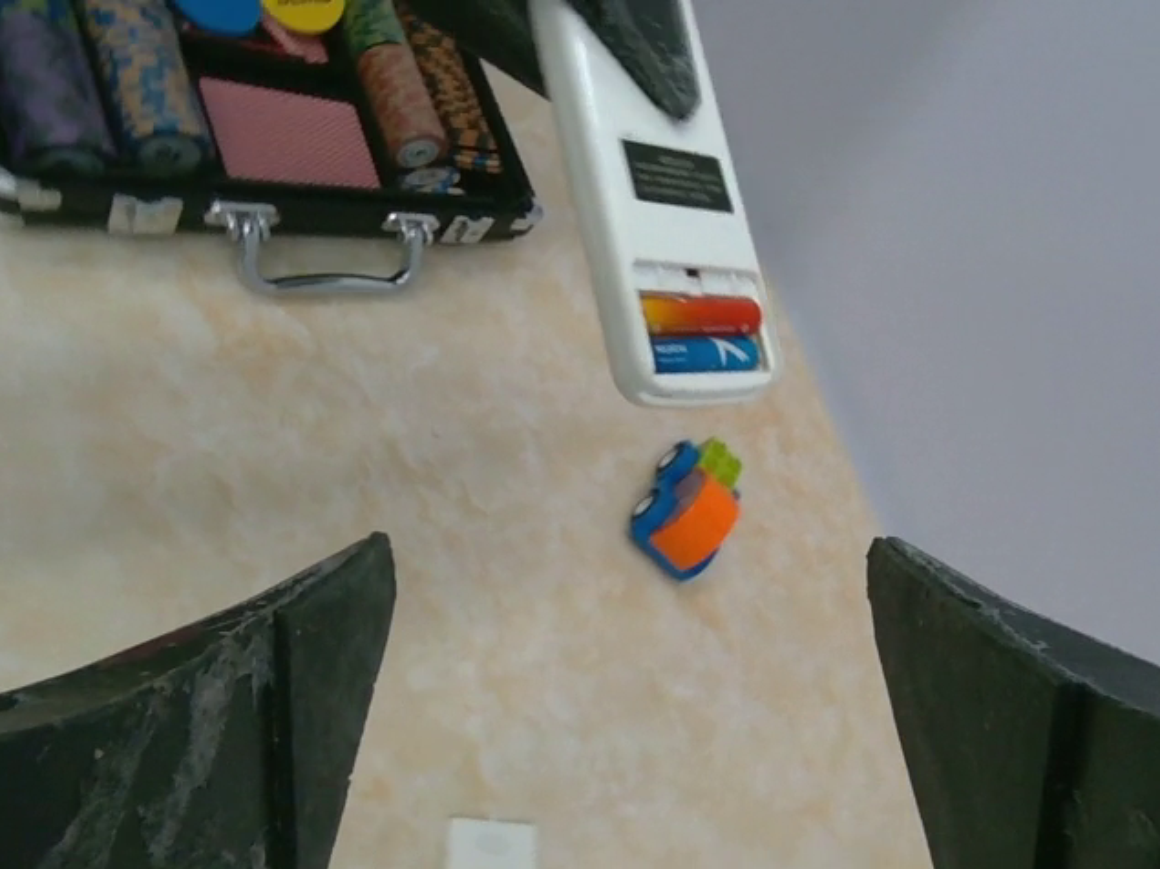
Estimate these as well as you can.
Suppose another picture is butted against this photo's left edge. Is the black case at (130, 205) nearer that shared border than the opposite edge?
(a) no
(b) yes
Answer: b
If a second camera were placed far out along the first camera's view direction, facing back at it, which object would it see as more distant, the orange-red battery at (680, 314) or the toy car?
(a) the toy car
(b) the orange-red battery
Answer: b
